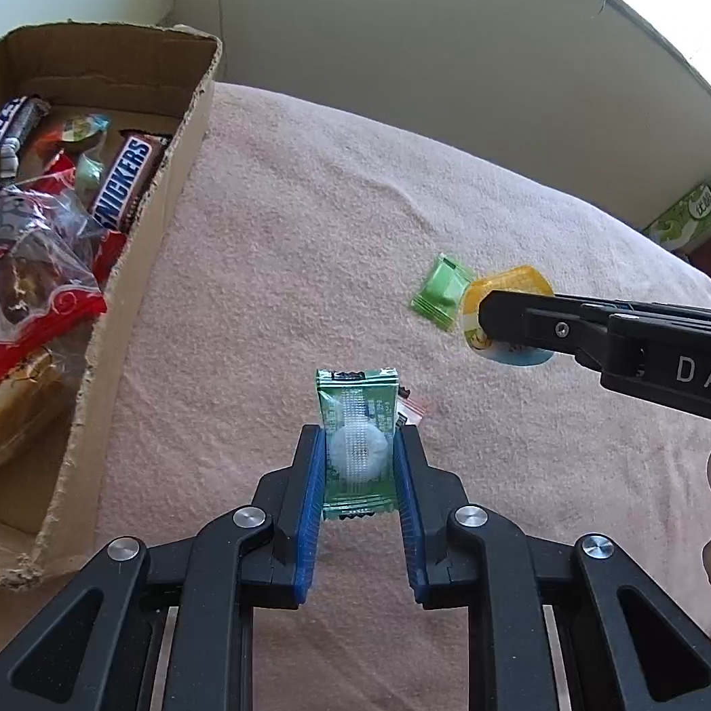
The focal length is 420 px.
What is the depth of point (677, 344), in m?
0.07
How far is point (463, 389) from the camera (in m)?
0.21
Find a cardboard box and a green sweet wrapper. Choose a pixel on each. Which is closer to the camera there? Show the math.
Cardboard box: pixel (79, 67), depth ~ 17.9 cm
Green sweet wrapper: pixel (354, 401), depth ~ 12.6 cm
Compare the depths: 12.6 < 17.9
Closer: green sweet wrapper
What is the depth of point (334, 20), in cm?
52.5
